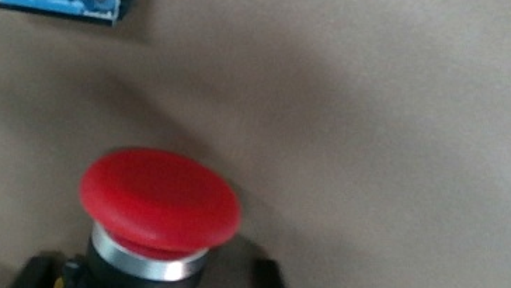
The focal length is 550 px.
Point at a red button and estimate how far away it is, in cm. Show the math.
Location: (169, 208)
Endpoints: (82, 178), (236, 230)
Span in pixels = √((236 - 82)² + (230 - 178)²) = 163 px
Physical span ≈ 3.8 cm
Depth = focal length × physical span / span in pixels = 550 × 3.8 / 163 = 12.8 cm
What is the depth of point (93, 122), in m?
0.146
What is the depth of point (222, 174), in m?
0.149
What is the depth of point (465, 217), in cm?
14.9
